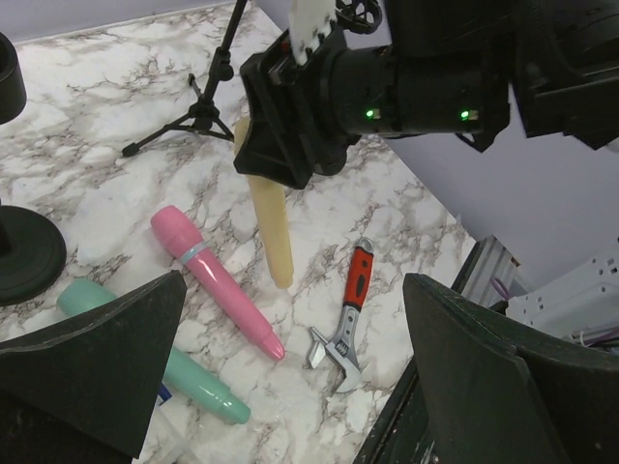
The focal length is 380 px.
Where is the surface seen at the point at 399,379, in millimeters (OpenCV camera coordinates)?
(131, 213, 564)

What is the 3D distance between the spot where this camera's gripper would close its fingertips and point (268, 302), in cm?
37.8

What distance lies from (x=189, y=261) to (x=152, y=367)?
0.352m

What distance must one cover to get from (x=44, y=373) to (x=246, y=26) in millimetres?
825

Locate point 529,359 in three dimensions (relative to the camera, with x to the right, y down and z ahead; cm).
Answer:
(4.0, 2.3, 6.9)

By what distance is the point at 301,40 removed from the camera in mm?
228

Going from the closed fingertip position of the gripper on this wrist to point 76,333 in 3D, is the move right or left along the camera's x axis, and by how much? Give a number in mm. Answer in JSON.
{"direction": "left", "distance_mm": 48}

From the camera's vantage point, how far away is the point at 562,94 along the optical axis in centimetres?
18.5

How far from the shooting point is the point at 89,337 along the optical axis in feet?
0.282

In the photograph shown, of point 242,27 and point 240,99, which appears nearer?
point 240,99

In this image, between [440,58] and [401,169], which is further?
[401,169]

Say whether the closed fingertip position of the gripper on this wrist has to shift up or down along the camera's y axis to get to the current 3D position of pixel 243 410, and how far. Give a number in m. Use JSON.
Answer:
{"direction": "down", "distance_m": 0.174}

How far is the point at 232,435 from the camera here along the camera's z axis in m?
0.424

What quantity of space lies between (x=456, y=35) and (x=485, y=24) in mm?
14

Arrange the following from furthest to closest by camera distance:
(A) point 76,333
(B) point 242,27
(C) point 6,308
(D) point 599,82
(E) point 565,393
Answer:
(B) point 242,27
(C) point 6,308
(D) point 599,82
(A) point 76,333
(E) point 565,393

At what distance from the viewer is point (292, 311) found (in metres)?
0.528

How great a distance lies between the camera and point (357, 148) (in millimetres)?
754

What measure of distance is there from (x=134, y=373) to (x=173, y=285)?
0.038m

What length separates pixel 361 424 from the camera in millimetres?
502

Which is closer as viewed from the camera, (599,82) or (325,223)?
(599,82)

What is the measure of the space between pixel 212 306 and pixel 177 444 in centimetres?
15.5

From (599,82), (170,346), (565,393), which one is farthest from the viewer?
(599,82)

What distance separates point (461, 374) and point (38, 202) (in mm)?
496

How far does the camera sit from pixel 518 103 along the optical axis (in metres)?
0.201

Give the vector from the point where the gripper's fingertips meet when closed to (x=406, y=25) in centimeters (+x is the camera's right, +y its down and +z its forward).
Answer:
(5.3, -12.2, 3.5)

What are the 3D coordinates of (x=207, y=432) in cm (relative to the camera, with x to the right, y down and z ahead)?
(-11.5, 21.6, 41.4)

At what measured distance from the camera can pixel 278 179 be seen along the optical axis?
1.016 ft
